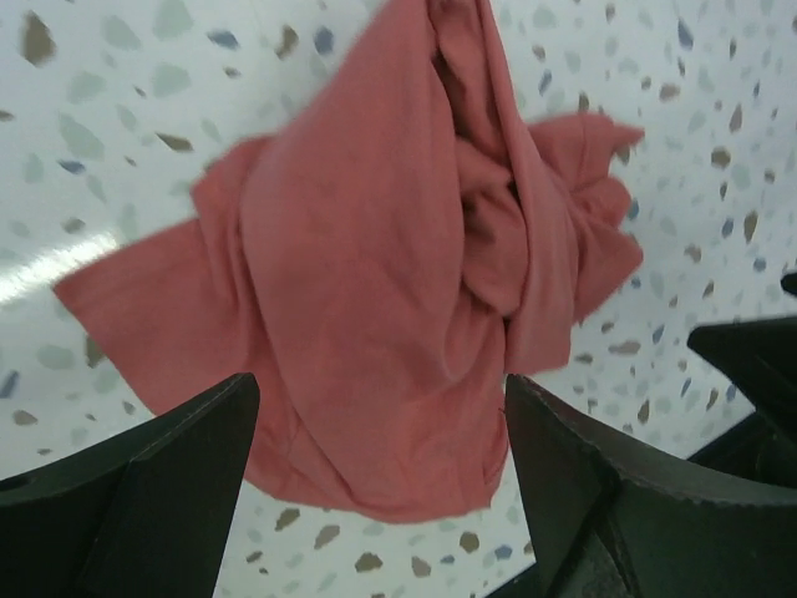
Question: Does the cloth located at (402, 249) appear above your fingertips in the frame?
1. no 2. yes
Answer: 2.

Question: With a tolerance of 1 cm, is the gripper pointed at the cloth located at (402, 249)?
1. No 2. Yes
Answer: 1.

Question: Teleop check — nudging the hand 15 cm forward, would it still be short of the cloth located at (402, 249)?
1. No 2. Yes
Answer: 1.

